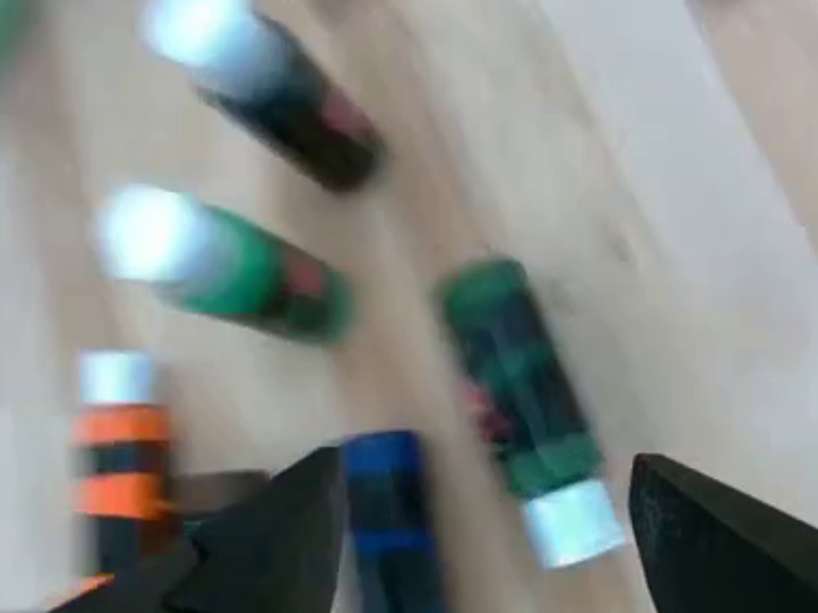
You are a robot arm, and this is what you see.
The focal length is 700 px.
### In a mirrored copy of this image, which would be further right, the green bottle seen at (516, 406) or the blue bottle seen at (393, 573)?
the blue bottle

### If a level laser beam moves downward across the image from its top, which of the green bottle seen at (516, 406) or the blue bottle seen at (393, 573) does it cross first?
the green bottle

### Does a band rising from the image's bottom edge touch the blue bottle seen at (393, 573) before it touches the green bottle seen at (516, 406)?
yes

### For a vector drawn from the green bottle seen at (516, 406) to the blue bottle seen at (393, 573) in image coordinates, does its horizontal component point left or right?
left

